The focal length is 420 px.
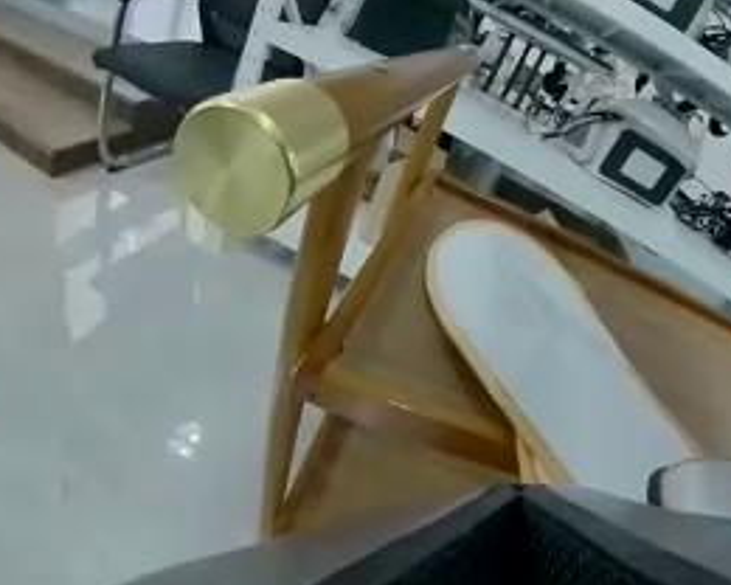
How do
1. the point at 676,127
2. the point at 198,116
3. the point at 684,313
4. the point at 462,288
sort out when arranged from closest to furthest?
the point at 198,116, the point at 462,288, the point at 684,313, the point at 676,127

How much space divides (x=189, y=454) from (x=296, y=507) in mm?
608

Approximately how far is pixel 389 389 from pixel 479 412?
0.150ft

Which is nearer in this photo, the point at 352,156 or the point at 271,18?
the point at 352,156

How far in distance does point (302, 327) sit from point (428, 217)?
19.7 centimetres

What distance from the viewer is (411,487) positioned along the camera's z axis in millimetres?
405

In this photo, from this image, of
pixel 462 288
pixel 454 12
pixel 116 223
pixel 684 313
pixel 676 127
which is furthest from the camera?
pixel 116 223

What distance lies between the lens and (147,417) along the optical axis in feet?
2.98

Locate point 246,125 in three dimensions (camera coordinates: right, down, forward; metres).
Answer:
(-0.024, -0.031, 0.082)

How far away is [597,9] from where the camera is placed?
0.66 metres

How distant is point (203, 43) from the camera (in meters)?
1.47

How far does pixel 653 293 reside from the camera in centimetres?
40.0

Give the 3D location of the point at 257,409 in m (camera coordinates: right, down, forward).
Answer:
(-0.258, 0.268, 1.019)

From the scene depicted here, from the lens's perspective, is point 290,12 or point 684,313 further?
point 290,12

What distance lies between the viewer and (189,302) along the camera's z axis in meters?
1.21

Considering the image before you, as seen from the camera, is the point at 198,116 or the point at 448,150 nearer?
the point at 198,116

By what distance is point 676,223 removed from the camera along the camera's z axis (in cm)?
100.1

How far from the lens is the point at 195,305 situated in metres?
1.21

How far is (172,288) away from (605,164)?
3.968 ft

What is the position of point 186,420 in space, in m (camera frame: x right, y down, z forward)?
(-0.393, 0.270, 0.935)

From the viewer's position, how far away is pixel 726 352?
0.34 m

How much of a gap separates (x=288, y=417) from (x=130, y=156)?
1.65 meters

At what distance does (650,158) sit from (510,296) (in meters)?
0.96
